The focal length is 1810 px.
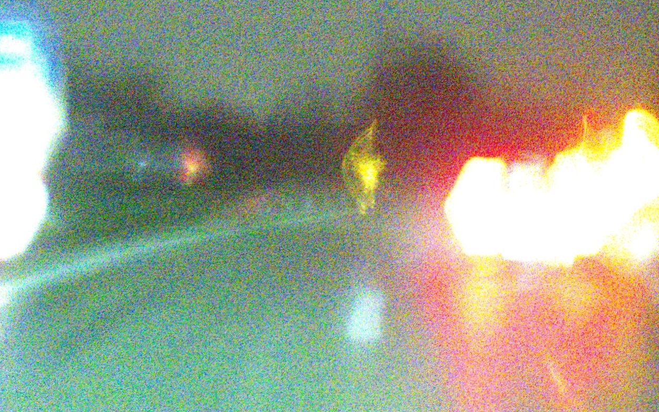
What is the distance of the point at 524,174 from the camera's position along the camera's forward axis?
24641 mm

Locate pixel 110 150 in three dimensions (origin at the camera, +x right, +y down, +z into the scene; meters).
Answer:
(-3.08, -0.77, 25.33)

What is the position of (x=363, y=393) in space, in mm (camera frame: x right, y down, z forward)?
(229, 1261, 12281)

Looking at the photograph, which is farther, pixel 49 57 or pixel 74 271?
pixel 49 57

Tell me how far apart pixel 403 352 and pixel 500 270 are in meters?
9.42

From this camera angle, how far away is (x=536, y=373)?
14.1 metres

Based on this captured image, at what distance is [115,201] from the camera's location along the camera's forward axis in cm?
2536

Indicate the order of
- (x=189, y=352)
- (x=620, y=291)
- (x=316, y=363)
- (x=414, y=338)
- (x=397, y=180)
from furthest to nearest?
(x=397, y=180) → (x=620, y=291) → (x=414, y=338) → (x=189, y=352) → (x=316, y=363)

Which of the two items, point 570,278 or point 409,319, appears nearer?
point 409,319

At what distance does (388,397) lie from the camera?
12.5 metres

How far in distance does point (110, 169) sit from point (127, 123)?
0.71 meters

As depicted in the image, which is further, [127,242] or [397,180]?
[397,180]

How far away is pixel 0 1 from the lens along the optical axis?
27.9 metres

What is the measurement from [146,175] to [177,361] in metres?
11.5

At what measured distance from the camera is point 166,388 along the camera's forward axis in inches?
488

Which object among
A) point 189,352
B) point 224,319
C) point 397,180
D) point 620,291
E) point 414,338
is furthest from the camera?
point 397,180

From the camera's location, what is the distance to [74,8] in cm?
2821

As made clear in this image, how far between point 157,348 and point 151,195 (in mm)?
10571

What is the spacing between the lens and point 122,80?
93.5 feet

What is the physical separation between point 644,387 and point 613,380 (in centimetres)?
78

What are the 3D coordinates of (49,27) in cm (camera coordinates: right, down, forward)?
(-437, -276, 2800)

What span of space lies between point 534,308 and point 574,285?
15.1 feet

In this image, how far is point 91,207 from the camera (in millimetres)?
25283
